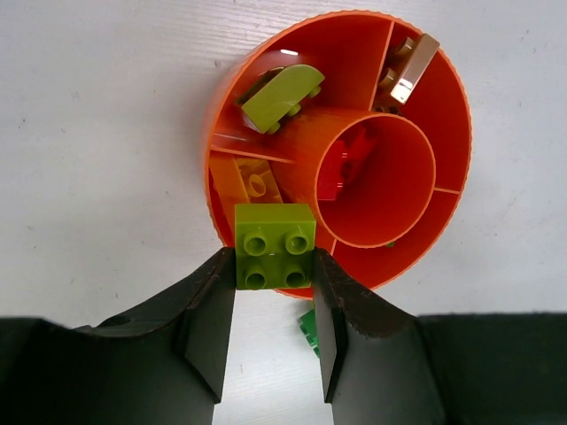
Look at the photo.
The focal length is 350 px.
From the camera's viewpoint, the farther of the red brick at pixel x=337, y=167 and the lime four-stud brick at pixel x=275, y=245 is the red brick.
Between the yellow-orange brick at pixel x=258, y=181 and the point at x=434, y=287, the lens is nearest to the yellow-orange brick at pixel x=258, y=181.
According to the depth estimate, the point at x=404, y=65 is 161 mm from the camera.
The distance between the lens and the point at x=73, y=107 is 212 mm.
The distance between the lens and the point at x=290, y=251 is 134 mm.
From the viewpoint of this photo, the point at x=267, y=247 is 133 mm away.
